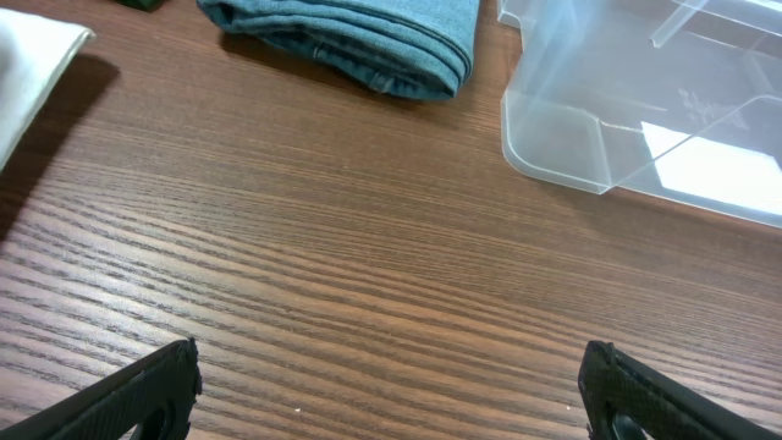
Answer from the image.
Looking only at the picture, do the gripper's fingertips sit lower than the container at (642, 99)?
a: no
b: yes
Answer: b
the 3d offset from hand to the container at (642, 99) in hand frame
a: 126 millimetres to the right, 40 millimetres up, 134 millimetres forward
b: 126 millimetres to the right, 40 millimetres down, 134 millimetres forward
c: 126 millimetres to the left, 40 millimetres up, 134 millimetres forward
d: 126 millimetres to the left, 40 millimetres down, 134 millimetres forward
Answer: a
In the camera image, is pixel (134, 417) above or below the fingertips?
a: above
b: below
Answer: b
